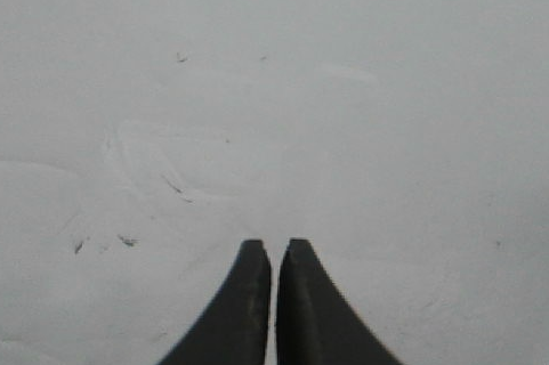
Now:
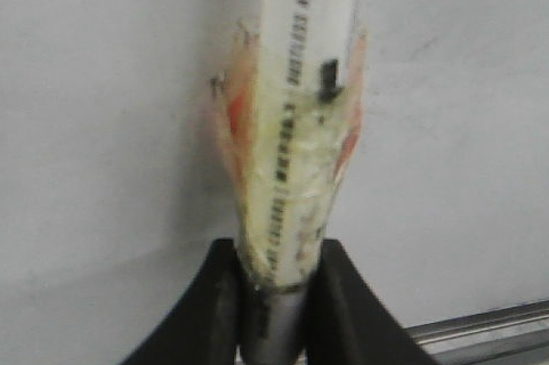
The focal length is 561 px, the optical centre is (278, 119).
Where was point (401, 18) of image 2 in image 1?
[418, 296]
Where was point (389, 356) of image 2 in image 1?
on the gripper
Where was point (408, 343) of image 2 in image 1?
on the gripper
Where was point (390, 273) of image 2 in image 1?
out of view
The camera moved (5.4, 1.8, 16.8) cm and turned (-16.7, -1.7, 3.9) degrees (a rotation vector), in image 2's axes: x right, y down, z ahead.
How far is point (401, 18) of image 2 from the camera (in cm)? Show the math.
In image 1: (418, 296)
Lens distortion: small
With the camera's turn undone = (418, 296) rotated by (16.7, 1.7, -3.9) degrees = (435, 118)
Parallax in y = 118 - 18 = 100 px
Pixels from centre = 118 - 119 = -1 px
Depth = (focal length · move down - pixels from centre · move ahead) / parallax = (561 · 1.8 - (-1) · 16.8) / 100 = (1009.8 - (-16.8)) / 100 = 1026.6 / 100 = 10.3 cm
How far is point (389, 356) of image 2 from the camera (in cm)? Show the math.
In image 1: it moves with the camera, so can't triangulate
Estimated depth ≈ 7.3 cm
